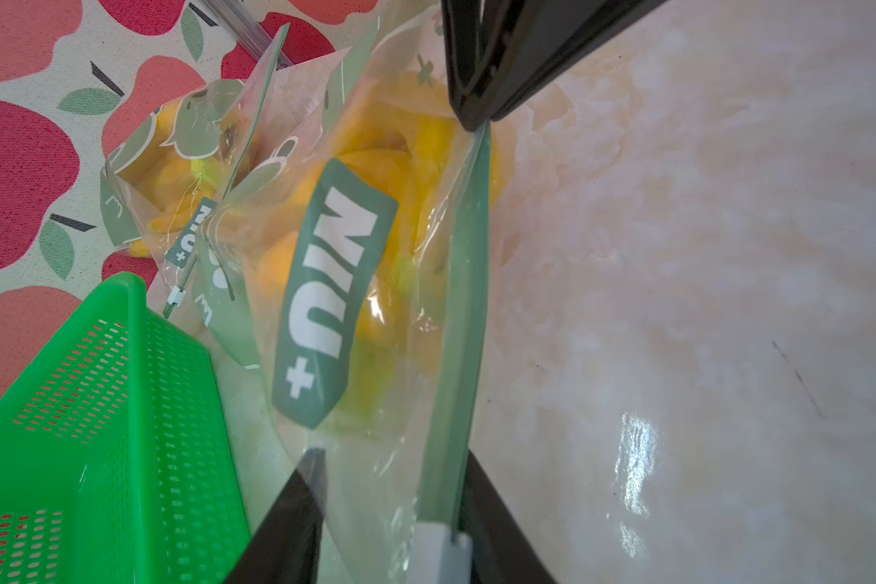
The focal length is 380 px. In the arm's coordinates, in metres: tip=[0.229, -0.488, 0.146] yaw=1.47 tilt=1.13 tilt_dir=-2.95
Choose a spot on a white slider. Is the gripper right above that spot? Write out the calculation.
White slider: pixel (441, 558)
Going straight down, the gripper lands at: (530, 489)
Gap right in the picture ≈ 0.024 m, after correcting for the viewing angle (in raw pixels, the point is left of the landing spot)
Gap up in the picture ≈ -0.016 m
Picture right, in the arm's axes = (cos(yaw), sin(yaw)) = (cos(1.47), sin(1.47)) = (0.101, 0.995)
Picture up, in the arm's axes = (-sin(yaw), cos(yaw)) = (-0.995, 0.101)
Move = gap right × picture right + gap up × picture up = 0.024 × (0.101, 0.995) + (-0.016) × (-0.995, 0.101) = (0.018, 0.022) m
Target = tip + move = (0.229, -0.488) + (0.018, 0.022) = (0.247, -0.466) m
Length of the move = √(0.018² + 0.022²) = 0.028 m
Lined up (within 0.02 m)? 0.028 ≥ 0.02, so no
